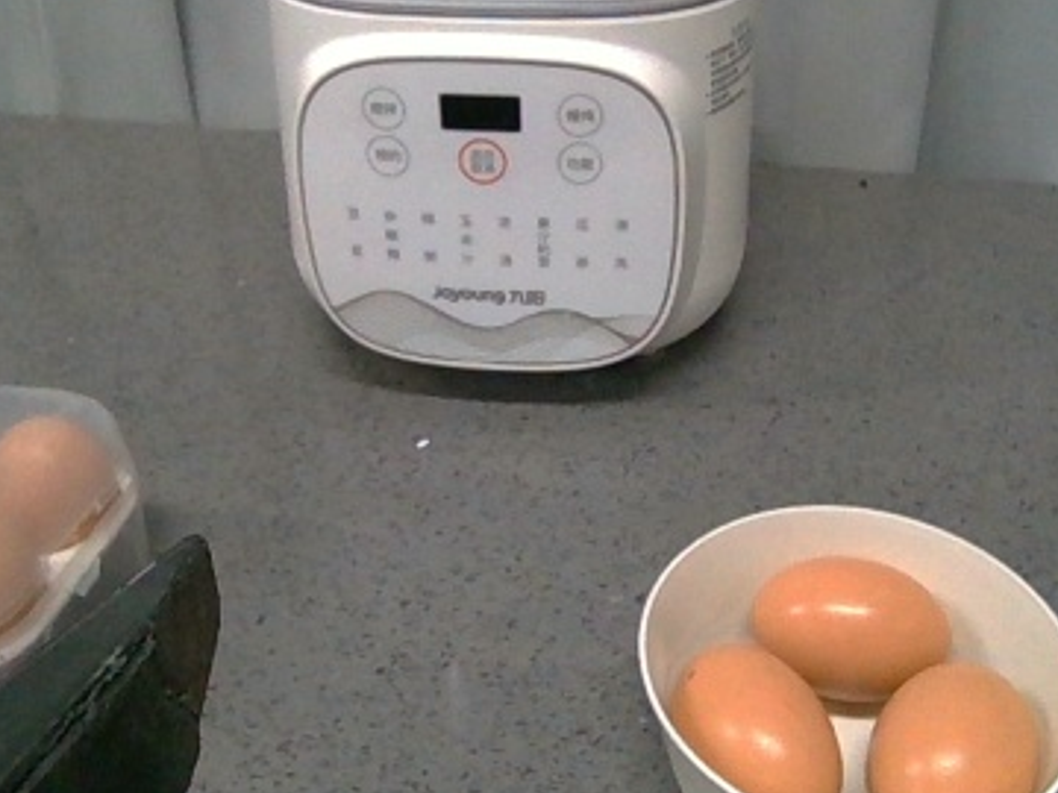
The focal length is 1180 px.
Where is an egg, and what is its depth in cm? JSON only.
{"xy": [959, 732], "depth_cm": 30.7}
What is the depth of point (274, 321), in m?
0.571
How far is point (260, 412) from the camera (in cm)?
50.5
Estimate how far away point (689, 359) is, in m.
0.538
